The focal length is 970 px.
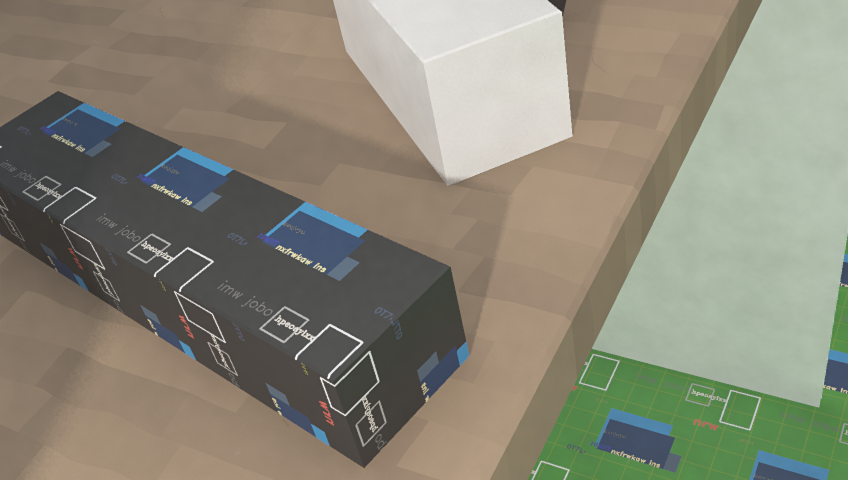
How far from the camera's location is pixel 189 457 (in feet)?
0.899

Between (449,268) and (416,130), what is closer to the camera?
(449,268)

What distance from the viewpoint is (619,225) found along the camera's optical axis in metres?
0.317

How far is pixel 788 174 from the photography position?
3.677ft

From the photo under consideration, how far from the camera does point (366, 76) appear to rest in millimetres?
405

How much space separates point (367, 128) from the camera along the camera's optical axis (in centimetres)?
38.1

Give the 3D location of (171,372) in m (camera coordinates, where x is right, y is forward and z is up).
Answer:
(-0.078, 0.300, -0.041)

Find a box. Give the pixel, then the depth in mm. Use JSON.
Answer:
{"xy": [234, 272], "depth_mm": 272}

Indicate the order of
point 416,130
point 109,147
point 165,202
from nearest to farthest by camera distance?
point 165,202
point 109,147
point 416,130

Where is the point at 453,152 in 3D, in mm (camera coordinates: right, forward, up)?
(10, 336, 30)

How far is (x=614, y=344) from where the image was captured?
1468 mm

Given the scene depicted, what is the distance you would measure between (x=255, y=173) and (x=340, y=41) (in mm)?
94

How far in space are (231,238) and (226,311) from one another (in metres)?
0.030

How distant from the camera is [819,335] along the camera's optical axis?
126.3 centimetres

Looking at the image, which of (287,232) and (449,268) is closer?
(449,268)

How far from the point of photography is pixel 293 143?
0.382 metres

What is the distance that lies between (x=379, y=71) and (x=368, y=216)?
2.69 inches

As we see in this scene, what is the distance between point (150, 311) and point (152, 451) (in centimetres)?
4.5
